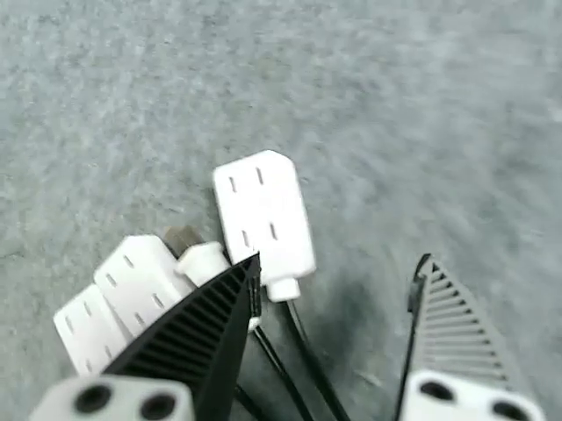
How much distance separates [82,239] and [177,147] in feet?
0.226

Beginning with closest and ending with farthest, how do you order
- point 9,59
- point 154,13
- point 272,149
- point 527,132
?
point 527,132 < point 272,149 < point 154,13 < point 9,59

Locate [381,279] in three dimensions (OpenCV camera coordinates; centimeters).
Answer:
(3.8, 2.6, 15.1)

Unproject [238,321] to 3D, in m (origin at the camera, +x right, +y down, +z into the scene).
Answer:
(-0.012, 0.031, 0.110)

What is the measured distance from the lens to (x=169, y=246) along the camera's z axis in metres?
0.182

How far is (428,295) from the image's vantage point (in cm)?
10.2

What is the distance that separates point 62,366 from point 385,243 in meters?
0.171

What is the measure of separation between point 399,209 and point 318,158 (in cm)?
3.8

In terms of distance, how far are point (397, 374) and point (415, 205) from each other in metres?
0.063

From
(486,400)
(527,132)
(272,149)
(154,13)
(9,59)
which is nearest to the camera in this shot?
(486,400)

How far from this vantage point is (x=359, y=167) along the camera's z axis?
0.157 metres

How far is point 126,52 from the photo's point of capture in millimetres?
196

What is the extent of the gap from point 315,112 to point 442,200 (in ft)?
0.199

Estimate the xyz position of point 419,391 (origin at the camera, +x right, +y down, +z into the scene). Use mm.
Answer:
(26, 33, 74)

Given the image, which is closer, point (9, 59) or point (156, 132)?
point (156, 132)

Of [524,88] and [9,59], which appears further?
[9,59]

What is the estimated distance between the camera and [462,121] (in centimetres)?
14.5

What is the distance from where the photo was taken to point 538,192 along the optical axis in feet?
0.446

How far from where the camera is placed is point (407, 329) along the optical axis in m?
0.146

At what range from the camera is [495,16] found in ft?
0.472

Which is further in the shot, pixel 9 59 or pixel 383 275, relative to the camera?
pixel 9 59

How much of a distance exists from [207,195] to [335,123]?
0.065 metres

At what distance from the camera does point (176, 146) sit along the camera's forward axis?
0.186 meters
